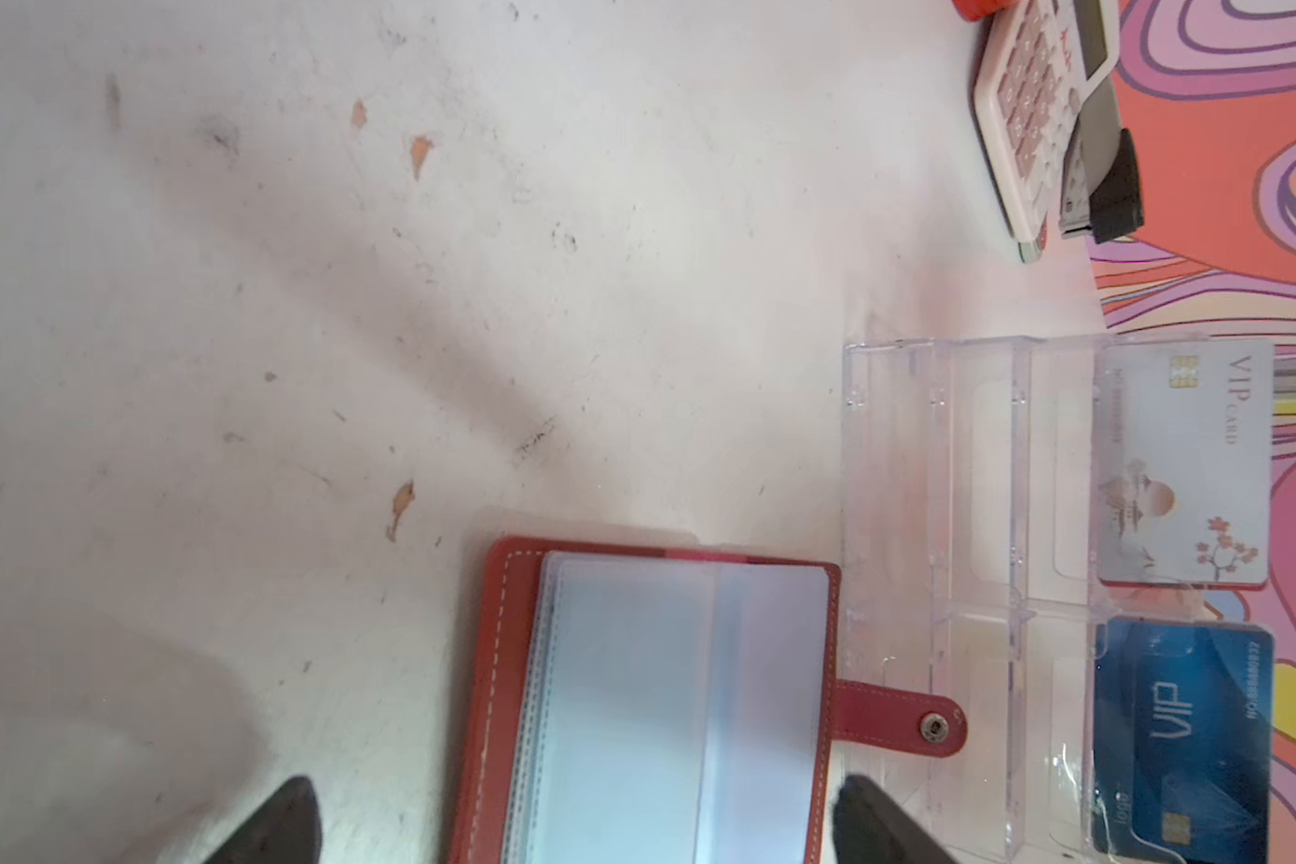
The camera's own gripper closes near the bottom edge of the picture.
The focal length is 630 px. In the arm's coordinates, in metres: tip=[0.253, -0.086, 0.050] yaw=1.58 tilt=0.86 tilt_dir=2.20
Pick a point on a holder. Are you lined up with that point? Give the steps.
Holder: at (644, 762)
Spot straight below the gripper: (424, 732)
Error right in the image ~ 0.060 m
Error up in the image ~ -0.024 m
Image right, in the arm's axes = (cos(yaw), sin(yaw)) = (cos(1.58), sin(1.58)) = (-0.009, 1.000)
Image up, in the arm's axes = (-sin(yaw), cos(yaw)) = (-1.000, -0.009)
Move = error right * image right + error up * image up = 0.060 * (-0.009, 1.000) + (-0.024) * (-1.000, -0.009) = (0.023, 0.060) m
Goal = tip + move = (0.253, -0.086) + (0.023, 0.060) = (0.276, -0.026) m
Distance to move = sqrt(0.023**2 + 0.060**2) = 0.064 m
Lined up (within 0.02 m)? 0.064 >= 0.02, so no
